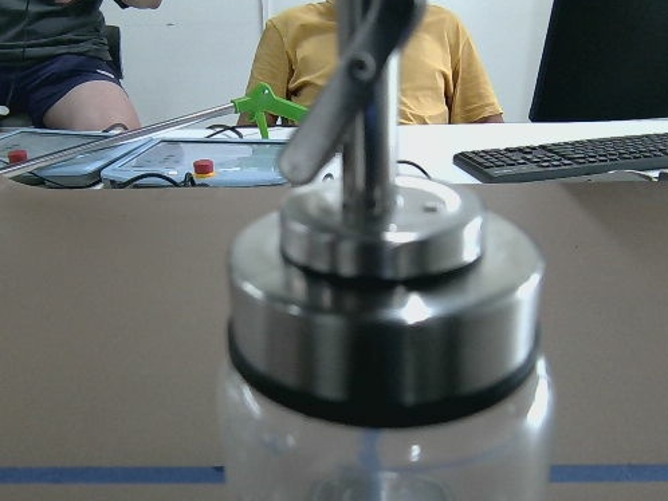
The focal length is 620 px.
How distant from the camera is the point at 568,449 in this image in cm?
29.1

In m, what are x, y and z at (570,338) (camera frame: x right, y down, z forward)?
(0.144, 0.054, 0.379)

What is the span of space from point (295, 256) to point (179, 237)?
0.450 m

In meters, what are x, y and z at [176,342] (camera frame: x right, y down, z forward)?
(-0.097, 0.057, 0.378)

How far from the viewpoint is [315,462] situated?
4.16 inches

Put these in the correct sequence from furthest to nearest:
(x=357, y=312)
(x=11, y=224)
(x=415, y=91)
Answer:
(x=415, y=91) > (x=11, y=224) > (x=357, y=312)

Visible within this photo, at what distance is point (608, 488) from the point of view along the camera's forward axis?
10.61 inches

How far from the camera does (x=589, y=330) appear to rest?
0.387 meters

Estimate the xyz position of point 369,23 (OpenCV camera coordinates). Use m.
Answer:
(0.005, -0.031, 0.085)

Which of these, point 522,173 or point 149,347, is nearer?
point 149,347

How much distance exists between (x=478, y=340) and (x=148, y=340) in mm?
325

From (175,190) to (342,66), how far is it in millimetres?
571

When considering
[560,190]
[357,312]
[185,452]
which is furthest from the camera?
[560,190]

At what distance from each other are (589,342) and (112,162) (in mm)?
819

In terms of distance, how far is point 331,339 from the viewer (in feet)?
0.277

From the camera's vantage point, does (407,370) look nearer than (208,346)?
Yes

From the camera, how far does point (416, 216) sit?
9.5 centimetres

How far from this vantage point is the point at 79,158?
99.3 cm

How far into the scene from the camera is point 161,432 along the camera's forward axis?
30.5 cm

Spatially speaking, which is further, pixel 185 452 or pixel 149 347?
pixel 149 347

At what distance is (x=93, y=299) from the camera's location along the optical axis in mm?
429

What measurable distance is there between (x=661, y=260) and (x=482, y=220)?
44.0cm

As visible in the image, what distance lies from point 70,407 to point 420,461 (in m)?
0.259
